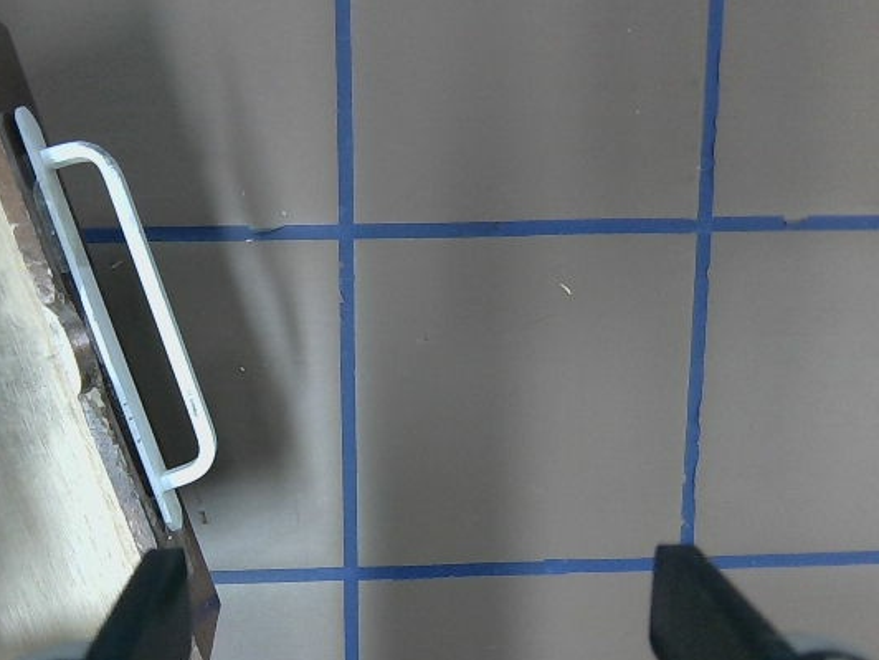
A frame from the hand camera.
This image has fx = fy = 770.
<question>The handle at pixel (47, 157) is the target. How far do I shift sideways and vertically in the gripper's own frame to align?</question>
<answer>left: 15.8 cm and up: 9.6 cm</answer>
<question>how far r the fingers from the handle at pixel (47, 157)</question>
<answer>27.8 cm</answer>
